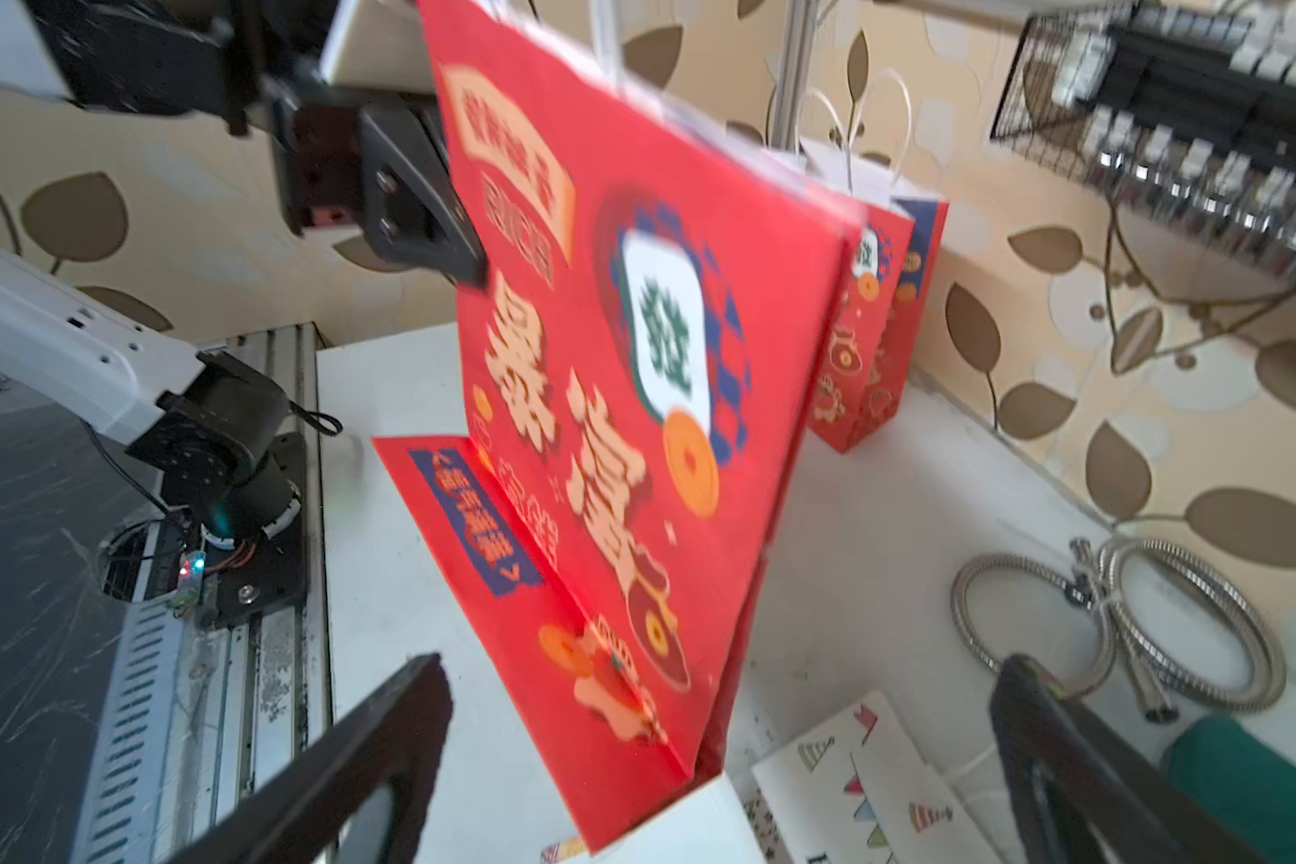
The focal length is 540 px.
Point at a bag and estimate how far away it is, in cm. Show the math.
Position in the image: (641, 336)
Edge pixels: (579, 829), (638, 83)
Span in the image = sqrt((638 - 579)**2 + (829 - 83)**2) = 748 px
Physical span ~ 21.5 cm
Depth = focal length * physical span / span in the image = 540 * 21.5 / 748 = 15.5 cm
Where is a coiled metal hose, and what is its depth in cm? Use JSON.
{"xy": [1090, 590], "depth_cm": 49.5}
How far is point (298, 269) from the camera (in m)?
0.681
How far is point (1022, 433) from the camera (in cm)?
65.7
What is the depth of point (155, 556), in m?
0.463
